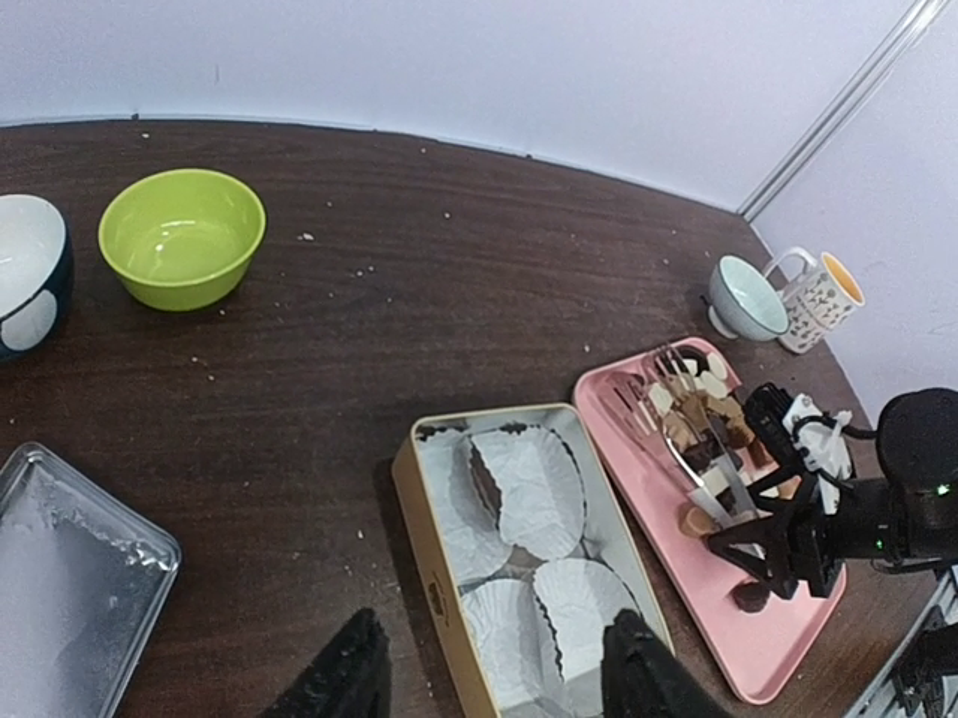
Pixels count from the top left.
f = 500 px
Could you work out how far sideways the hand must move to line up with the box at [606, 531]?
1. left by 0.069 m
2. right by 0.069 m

2

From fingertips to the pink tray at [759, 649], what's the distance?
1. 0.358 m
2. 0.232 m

1

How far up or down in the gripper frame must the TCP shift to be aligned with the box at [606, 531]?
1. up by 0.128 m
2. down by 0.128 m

2

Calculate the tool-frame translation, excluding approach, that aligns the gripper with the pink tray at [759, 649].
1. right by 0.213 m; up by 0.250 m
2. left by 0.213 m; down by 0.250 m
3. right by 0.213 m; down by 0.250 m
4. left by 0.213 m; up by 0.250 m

3

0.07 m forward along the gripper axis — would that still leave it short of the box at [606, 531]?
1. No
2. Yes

2

